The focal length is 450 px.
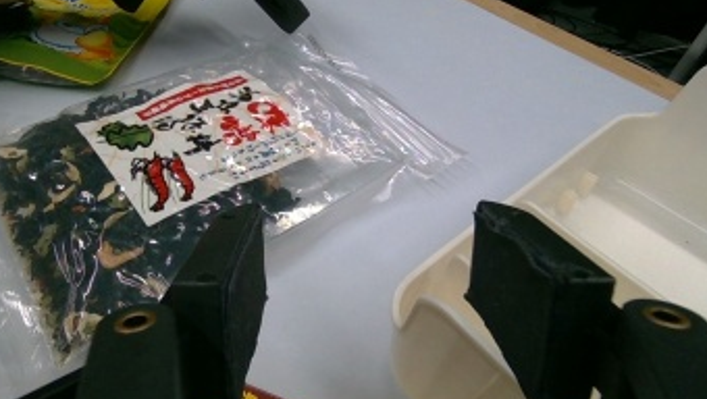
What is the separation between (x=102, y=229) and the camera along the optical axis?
22.4 centimetres

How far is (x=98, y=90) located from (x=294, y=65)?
0.152m

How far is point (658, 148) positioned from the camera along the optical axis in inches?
11.09

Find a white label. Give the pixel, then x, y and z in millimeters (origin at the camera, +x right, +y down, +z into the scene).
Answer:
(148,181), at (-113, -10, 244)

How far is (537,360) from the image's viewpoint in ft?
0.248

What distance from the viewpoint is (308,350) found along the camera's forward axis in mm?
216

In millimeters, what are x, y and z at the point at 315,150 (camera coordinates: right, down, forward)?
(-26, -33, 306)

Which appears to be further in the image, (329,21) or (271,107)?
(329,21)

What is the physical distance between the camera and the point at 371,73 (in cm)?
37.5

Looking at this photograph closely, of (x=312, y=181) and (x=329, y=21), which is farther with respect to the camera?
(x=329, y=21)

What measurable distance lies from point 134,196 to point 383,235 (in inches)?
5.53

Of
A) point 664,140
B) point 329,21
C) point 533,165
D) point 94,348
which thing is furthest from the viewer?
point 329,21

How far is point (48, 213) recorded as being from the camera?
23.1cm

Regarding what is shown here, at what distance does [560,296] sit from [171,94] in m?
0.287

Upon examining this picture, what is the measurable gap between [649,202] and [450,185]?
0.407 feet

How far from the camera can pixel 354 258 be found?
0.253m

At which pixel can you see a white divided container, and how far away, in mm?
(681,194), 282 mm

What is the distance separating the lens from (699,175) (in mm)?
273

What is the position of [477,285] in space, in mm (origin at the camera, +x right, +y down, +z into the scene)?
(26, 18, 97)
